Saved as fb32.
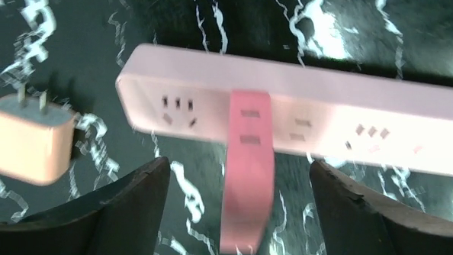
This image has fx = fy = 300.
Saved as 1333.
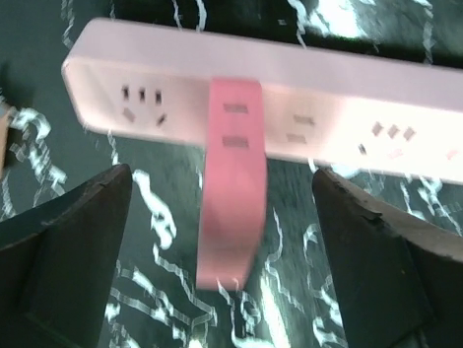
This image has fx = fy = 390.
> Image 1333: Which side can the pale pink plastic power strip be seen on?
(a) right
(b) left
(a)
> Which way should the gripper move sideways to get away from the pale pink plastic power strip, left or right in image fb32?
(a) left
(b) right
(a)
